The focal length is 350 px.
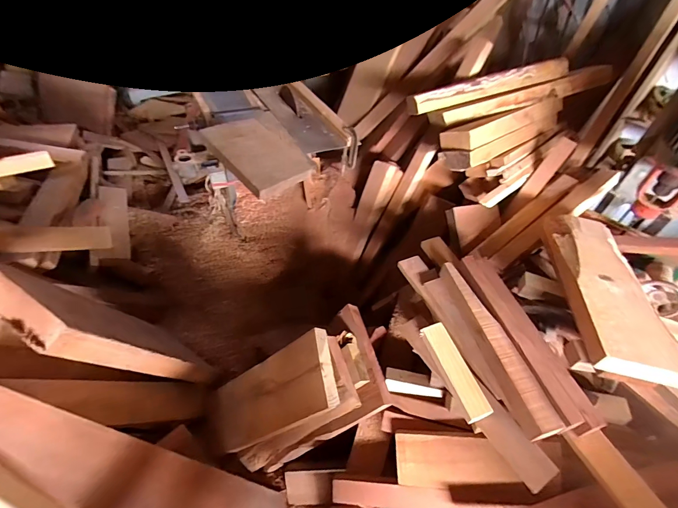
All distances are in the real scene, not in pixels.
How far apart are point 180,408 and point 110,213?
2.775ft

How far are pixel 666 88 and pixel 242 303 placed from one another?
1.778 m

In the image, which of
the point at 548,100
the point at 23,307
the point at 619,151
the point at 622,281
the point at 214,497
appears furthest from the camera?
the point at 619,151

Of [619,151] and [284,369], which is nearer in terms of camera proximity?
[284,369]

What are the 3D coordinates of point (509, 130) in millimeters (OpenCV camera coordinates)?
(517, -375, 1067)

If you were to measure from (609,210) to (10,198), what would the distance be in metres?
2.190

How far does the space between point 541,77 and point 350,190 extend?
0.770 m

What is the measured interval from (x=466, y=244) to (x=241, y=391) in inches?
33.00

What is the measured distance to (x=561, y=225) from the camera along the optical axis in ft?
3.066

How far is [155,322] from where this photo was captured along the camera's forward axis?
1.353 m

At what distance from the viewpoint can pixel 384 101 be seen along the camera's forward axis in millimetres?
1558

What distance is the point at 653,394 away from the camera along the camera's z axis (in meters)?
0.770

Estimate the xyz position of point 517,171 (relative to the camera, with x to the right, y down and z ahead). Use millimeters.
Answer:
(559, -259, 1105)

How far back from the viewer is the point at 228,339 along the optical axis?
1.408 m

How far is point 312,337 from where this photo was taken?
919 mm

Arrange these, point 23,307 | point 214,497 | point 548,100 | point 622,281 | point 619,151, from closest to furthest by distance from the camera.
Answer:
point 23,307
point 622,281
point 214,497
point 548,100
point 619,151

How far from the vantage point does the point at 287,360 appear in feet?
3.242

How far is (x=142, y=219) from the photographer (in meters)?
1.630

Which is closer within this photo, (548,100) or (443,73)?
(548,100)

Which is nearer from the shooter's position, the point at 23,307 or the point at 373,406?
the point at 23,307

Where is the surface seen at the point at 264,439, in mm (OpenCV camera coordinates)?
(-213, 533, 1010)

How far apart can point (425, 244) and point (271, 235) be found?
0.736 meters

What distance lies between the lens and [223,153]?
1.177 m
